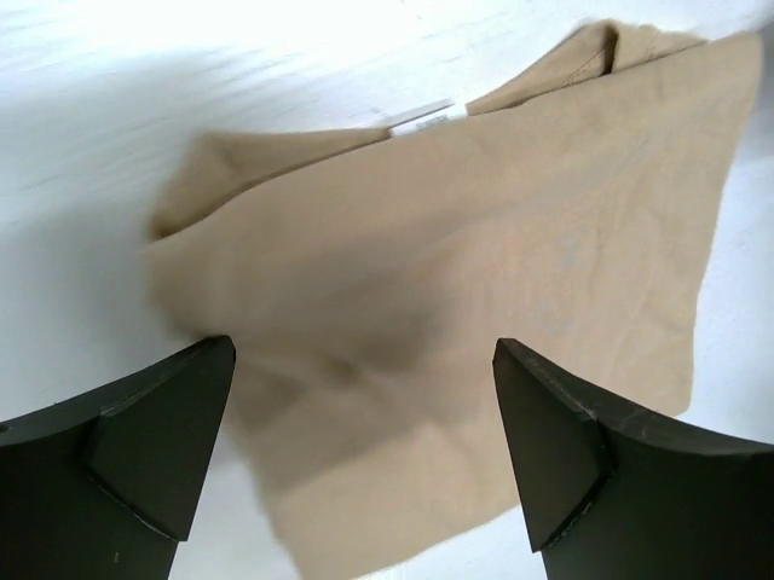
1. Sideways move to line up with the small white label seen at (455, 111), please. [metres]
right: 0.033 m
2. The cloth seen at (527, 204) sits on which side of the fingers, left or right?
right
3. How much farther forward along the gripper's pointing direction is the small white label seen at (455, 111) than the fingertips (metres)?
approx. 0.082 m
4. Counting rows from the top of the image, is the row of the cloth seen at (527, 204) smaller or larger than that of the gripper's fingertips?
smaller
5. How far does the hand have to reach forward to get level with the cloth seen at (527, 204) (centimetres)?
approx. 6.7 cm
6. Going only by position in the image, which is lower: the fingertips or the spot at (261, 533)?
the spot at (261, 533)
